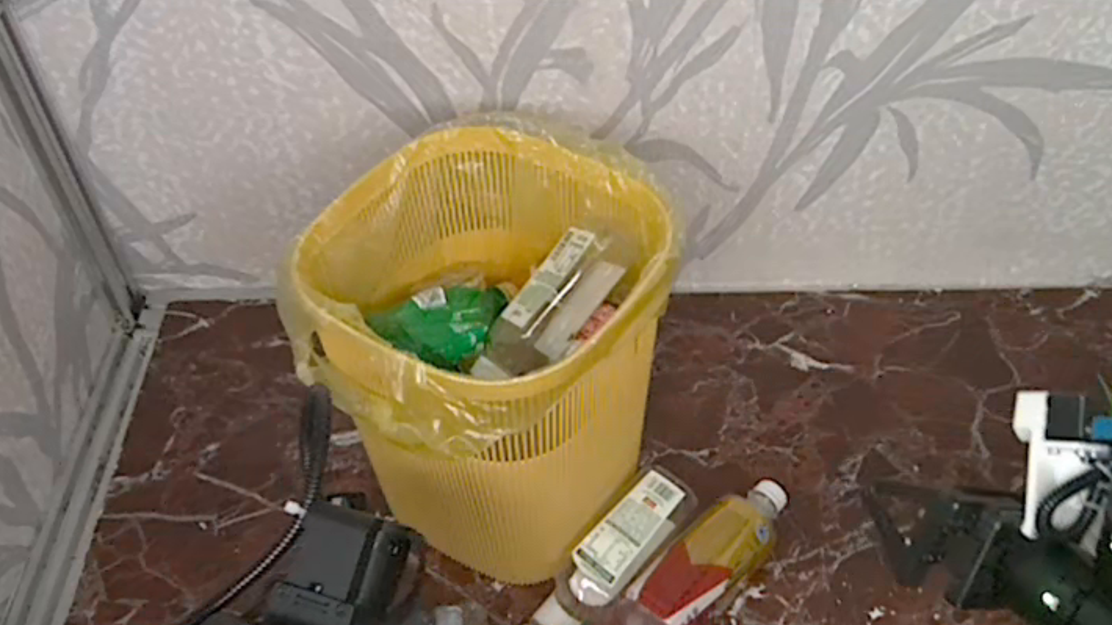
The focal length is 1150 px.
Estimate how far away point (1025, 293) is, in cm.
124.2
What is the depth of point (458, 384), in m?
0.773
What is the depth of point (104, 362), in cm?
124.4
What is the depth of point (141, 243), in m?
1.213
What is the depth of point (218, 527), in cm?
105.5
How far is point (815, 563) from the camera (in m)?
1.027
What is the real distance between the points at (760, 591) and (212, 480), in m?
0.521
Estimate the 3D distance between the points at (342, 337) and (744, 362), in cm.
49.8
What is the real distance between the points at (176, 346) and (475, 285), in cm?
40.8
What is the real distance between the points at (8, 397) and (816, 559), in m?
0.756
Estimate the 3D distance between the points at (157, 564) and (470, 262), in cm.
38.8
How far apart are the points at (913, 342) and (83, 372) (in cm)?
86.9
